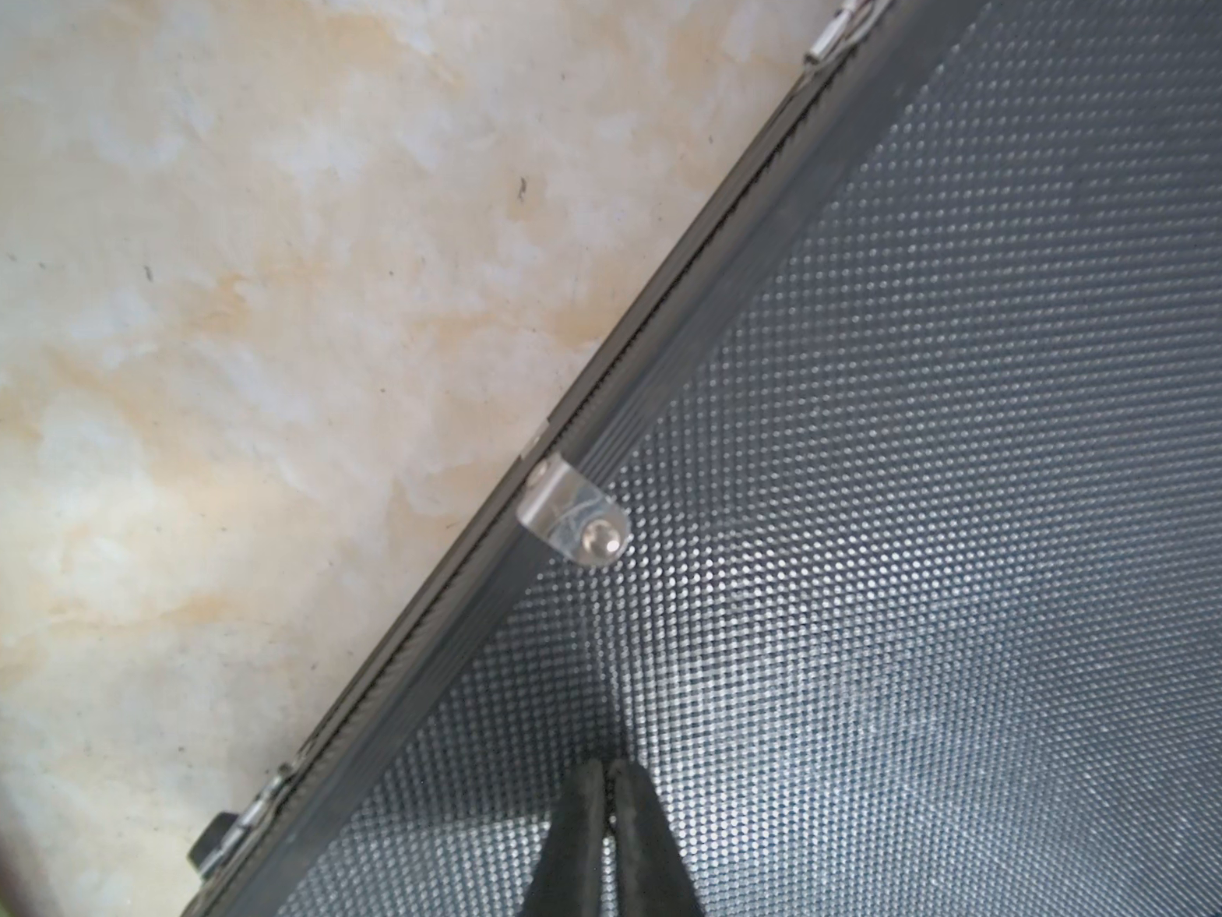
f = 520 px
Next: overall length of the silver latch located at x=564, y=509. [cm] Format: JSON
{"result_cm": 1.8}
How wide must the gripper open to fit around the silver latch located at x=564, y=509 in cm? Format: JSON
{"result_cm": 1.1}
